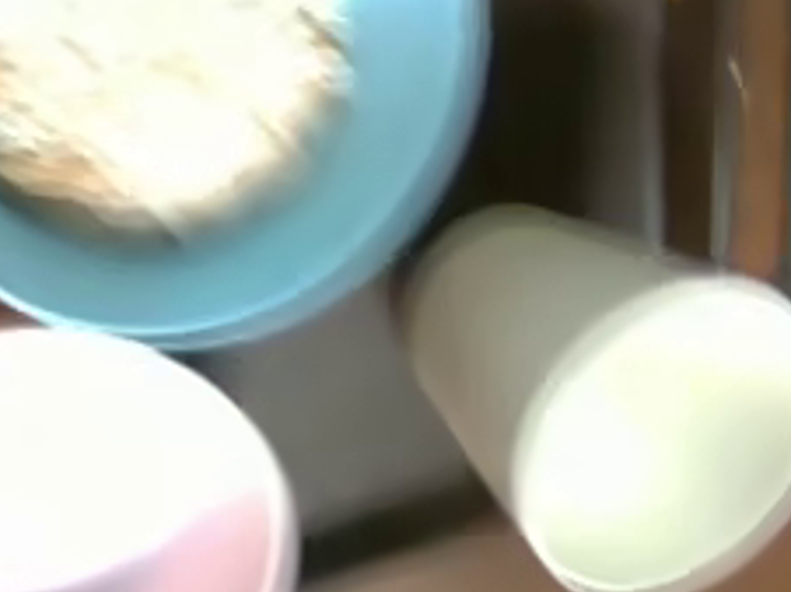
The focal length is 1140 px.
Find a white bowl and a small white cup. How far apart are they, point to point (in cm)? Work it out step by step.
White bowl: at (15, 558), depth ≈ 29.8 cm
Small white cup: at (628, 401), depth ≈ 27.3 cm
Difference in the image plane ≈ 15.8 cm
Depth difference = 29.8 - 27.3 = 2.5 cm
Total distance = √(difference in the image plane² + depth difference²) = √(15.8² + 2.5²) = 16.0 cm
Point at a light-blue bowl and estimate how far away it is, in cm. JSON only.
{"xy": [155, 33], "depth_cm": 24.1}
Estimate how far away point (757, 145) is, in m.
0.317
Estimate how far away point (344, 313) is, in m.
0.302
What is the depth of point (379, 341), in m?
0.309
